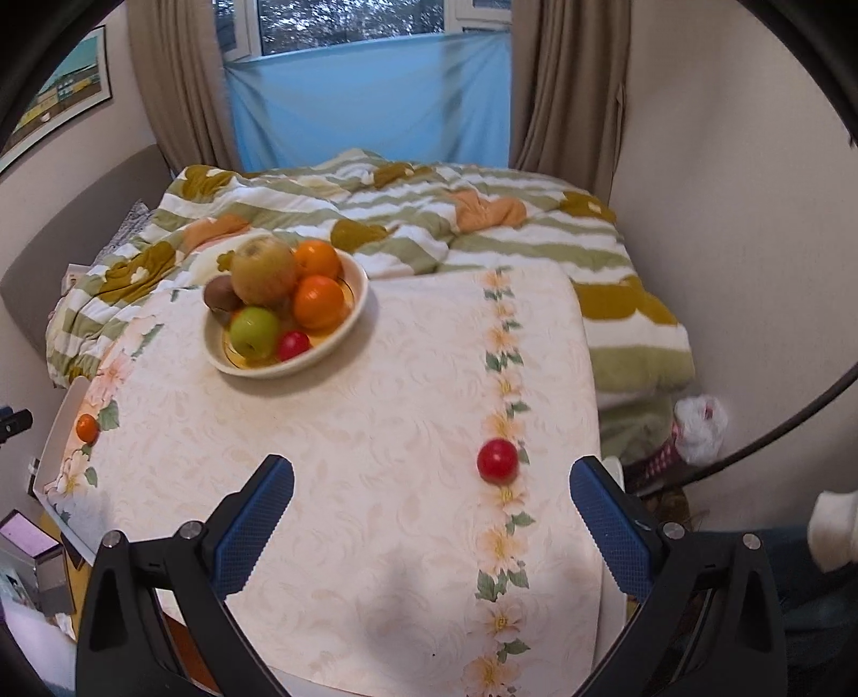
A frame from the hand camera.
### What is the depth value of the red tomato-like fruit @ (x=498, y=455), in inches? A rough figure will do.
Its depth is about 9 in.

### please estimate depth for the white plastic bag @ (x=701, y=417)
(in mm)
The depth is 530 mm.

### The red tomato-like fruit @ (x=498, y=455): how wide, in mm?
Around 30 mm, I'd say.

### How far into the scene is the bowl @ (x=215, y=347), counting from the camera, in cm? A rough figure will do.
Around 31 cm.

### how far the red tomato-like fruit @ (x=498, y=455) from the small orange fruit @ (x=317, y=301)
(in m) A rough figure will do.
I get 0.22 m.

